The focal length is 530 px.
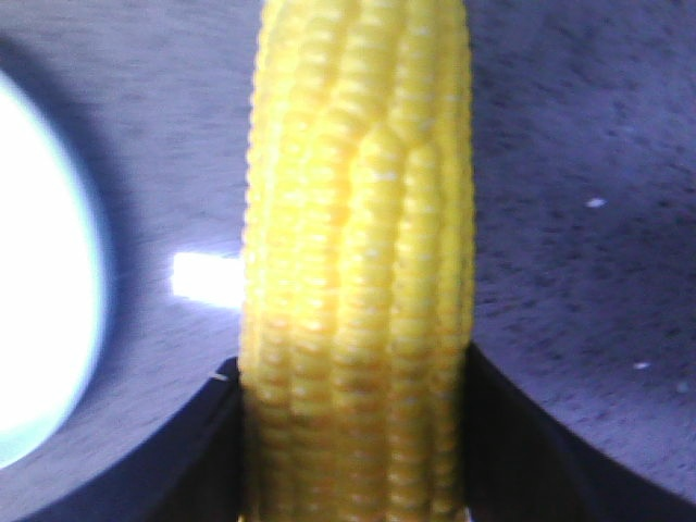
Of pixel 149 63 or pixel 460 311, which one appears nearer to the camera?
pixel 460 311

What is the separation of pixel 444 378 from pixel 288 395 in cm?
2.8

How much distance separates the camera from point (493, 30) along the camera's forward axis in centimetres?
16.9

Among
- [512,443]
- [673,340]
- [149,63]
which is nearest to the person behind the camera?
[512,443]

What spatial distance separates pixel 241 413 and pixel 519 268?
0.370ft

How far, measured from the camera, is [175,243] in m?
0.198

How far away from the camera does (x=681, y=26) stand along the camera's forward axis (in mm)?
160

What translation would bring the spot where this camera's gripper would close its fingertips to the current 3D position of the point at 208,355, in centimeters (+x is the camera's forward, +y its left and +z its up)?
(8.5, 5.4, -0.8)

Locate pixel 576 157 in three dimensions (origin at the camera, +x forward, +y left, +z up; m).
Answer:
(0.169, -0.073, 0.029)

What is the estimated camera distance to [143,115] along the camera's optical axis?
195 millimetres

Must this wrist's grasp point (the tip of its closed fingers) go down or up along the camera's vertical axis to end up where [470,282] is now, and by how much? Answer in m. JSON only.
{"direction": "up", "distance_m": 0.025}

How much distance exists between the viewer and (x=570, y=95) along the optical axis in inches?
6.59

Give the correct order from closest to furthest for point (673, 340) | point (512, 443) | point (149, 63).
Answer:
point (512, 443) < point (673, 340) < point (149, 63)

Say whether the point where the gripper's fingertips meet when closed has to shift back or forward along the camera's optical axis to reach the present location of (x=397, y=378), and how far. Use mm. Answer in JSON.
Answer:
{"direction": "back", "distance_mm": 24}

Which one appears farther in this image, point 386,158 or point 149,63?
point 149,63

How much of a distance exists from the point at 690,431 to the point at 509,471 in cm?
14.0

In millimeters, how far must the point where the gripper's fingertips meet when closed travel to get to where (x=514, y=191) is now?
92

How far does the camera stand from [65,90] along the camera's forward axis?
199 millimetres

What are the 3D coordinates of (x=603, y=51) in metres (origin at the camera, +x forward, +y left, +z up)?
(0.164, -0.079, 0.060)

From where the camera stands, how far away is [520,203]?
174mm

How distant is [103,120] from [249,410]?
0.478 feet

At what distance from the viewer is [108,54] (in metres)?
0.195

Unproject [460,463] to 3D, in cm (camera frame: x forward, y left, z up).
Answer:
(7.3, -1.6, -2.9)

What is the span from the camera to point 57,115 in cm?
20.1

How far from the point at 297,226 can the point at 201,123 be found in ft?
0.375

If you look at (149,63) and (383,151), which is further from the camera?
(149,63)

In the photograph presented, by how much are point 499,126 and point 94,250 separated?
0.149 metres
